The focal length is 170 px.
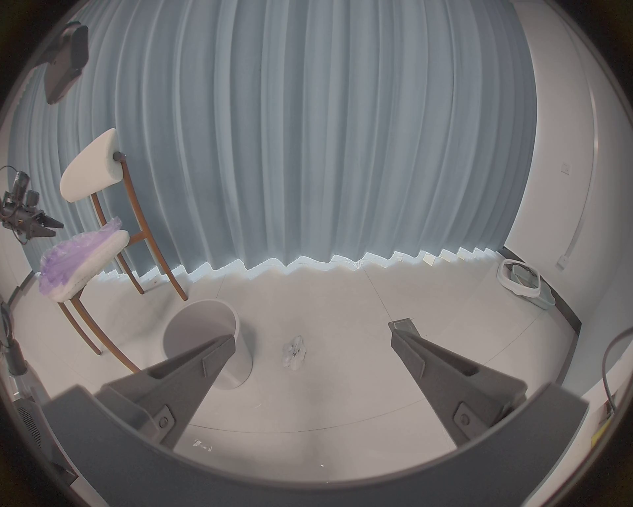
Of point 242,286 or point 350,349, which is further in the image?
point 242,286

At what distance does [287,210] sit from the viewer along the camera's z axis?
78.5cm

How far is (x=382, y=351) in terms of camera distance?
599 mm

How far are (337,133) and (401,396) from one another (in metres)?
0.986

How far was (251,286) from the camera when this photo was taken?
86.3 centimetres

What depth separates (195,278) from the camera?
34.44 inches

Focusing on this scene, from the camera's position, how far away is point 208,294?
0.786 m

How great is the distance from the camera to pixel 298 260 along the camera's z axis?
41.60 inches

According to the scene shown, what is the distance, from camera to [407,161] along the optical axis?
2.200ft

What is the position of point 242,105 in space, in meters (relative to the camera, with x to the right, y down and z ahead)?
(-0.283, -0.568, 0.497)

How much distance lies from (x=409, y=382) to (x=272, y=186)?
0.968 m

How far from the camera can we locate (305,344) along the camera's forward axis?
2.061 feet

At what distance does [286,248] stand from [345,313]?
0.447m

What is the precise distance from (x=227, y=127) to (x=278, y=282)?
74.3 centimetres

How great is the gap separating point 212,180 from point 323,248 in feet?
2.160

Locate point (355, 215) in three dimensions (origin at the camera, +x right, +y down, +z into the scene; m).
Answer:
(0.197, -0.193, 0.833)

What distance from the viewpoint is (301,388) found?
48.5 centimetres

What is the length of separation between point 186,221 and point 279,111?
0.680 m

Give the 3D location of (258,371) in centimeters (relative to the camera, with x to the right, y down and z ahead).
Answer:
(-20.7, 42.1, 52.3)

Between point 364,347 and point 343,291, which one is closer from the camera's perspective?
point 364,347
